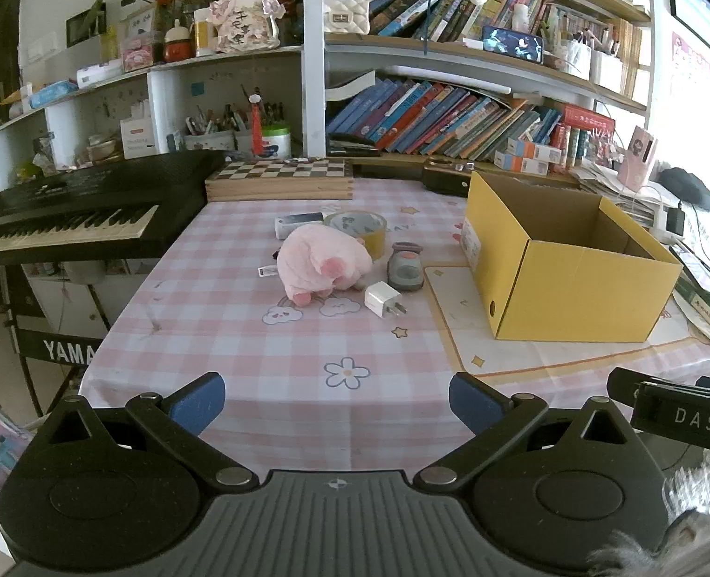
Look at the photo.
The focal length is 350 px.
Operator: 1000mm — is the wooden chessboard box at (281, 181) closer than that to the camera? Write 1 for yes and 0 for no.
Robot: 1
Operator: Which is closest to the camera between the grey toy car at (406, 267) and the pink plush toy at (323, 265)?
Robot: The pink plush toy, I think.
Operator: Need to know if the open yellow cardboard box at (568, 267) is further from the camera than the white charger plug at (385, 300). Write 1 for yes and 0 for no.
Robot: 0
Operator: What's the straight distance from the pink plush toy at (323, 265) over to the wooden chessboard box at (281, 181)? Give it in mm.
Robot: The distance is about 348mm.
Operator: Need to know the nearer one: the point at (76, 155) or the black keyboard at (69, 216).
Robot: Pretty sure it's the black keyboard at (69, 216).
Operator: How far is the grey toy car at (406, 267) from the black keyboard at (69, 216)? Give it in mm.
Robot: 719mm
Operator: how about the point at (399, 126), is it farther than 1300mm from the camera
Write 1 for yes and 0 for no.
Robot: 0
